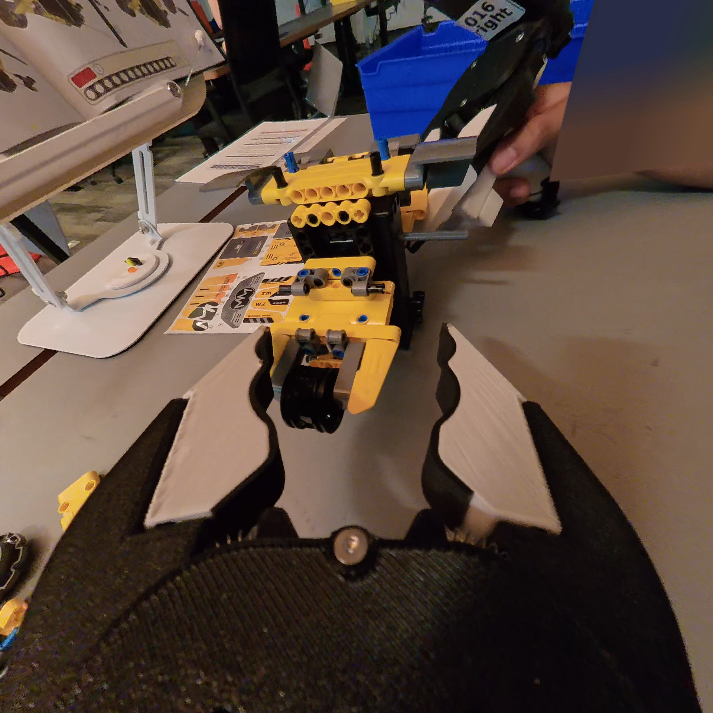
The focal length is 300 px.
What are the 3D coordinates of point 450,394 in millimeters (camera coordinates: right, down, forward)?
(31, 12, 97)

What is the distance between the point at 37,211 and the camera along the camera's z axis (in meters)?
1.489

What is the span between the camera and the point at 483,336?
21.9 centimetres

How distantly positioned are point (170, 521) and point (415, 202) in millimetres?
204

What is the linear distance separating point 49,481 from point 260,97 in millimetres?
2207

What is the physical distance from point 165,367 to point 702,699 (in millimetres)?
344

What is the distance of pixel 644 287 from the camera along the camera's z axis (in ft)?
0.720

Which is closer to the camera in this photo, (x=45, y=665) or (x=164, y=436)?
(x=45, y=665)

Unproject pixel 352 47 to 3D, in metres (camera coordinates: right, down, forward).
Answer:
(-0.047, -3.395, 3.289)

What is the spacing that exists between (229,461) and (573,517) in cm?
7.5

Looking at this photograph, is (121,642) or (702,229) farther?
(702,229)

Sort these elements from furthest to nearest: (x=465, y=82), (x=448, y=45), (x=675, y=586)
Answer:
(x=448, y=45), (x=465, y=82), (x=675, y=586)

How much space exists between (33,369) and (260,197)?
1.008 feet

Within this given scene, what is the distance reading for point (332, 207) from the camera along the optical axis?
0.143 meters

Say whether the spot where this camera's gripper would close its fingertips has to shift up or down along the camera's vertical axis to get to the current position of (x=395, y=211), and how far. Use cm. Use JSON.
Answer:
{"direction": "up", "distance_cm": 5.7}

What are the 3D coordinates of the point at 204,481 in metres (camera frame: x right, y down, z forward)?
(-0.034, 0.028, 0.067)

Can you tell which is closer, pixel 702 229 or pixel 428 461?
pixel 428 461

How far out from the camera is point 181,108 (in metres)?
0.284

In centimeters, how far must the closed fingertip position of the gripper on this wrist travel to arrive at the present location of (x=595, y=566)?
12.0

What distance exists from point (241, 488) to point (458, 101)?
29.7cm

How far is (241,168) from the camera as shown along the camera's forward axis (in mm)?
521

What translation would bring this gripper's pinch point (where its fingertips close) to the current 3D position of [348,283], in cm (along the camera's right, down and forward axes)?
(-0.4, -2.2, -0.4)

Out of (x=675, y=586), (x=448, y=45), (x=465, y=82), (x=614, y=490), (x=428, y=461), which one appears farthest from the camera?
(x=448, y=45)

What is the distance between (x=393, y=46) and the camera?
1.416 ft

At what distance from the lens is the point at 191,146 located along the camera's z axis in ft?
11.417

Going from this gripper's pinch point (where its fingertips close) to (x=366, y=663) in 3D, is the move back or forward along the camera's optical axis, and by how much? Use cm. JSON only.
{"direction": "back", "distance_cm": 11.3}

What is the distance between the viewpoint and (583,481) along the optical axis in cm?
6.7
